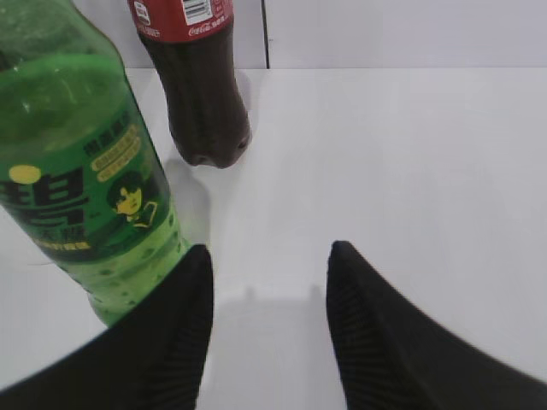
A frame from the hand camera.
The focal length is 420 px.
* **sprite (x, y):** (x=81, y=188)
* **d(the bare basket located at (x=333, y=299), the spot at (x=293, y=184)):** Not in frame
